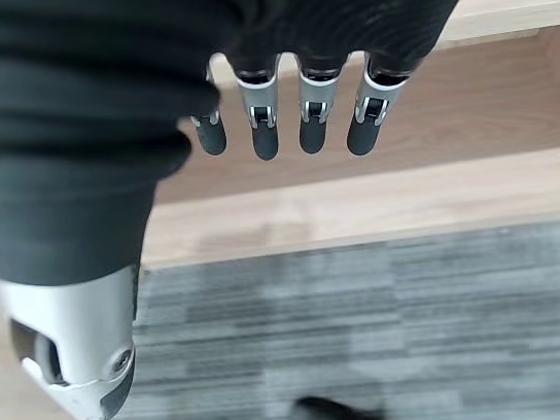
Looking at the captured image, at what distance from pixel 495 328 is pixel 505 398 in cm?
10.7

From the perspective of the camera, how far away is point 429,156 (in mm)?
595

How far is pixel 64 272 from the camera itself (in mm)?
58

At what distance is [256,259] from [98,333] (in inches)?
22.91

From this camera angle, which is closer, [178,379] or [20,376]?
[20,376]

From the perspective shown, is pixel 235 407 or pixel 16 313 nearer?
pixel 16 313

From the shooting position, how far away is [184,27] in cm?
5.1

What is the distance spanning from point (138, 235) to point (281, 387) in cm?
59.7

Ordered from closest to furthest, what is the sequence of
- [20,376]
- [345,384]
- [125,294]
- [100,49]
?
[100,49] → [125,294] → [20,376] → [345,384]

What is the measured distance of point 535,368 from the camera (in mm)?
544

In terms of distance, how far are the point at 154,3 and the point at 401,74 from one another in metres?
0.101

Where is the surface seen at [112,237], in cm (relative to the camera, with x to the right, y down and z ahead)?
(-3.3, 0.5, 6.0)

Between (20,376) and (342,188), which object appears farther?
(342,188)

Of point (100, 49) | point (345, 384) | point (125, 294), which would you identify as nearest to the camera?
point (100, 49)

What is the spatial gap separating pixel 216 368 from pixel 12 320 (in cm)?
60.1

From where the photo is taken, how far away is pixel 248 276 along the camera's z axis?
0.640 m

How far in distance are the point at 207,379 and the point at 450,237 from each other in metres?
0.522

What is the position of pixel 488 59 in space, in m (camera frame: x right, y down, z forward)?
(0.377, -0.273, 0.642)

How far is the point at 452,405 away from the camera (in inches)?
21.25

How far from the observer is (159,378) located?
599mm

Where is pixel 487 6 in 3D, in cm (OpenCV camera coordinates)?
(13.6, -13.4, 23.4)

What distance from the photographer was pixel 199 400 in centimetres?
58.0

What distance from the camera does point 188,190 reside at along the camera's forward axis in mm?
633
